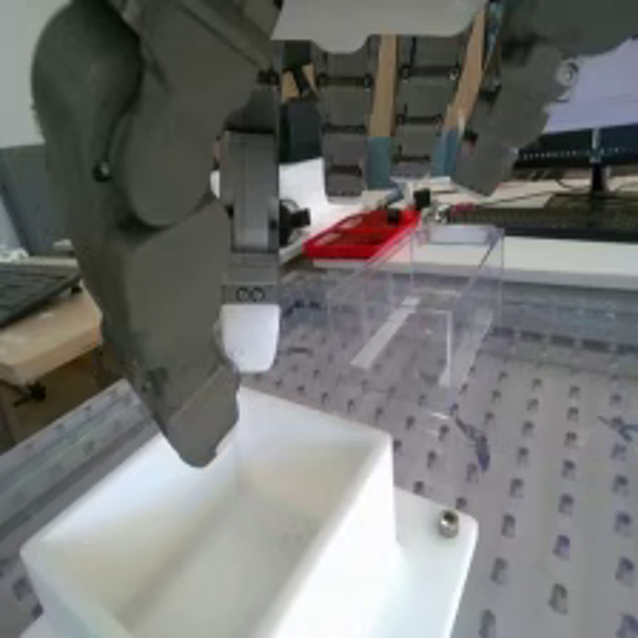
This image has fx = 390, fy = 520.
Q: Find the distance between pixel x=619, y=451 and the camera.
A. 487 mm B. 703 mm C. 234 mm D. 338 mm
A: C
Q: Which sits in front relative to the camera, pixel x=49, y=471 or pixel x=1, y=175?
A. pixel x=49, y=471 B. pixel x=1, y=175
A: A
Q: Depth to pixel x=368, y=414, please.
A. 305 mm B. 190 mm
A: A
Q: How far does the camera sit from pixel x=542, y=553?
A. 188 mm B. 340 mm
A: A
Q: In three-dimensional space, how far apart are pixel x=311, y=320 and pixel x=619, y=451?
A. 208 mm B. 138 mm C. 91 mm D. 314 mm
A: D
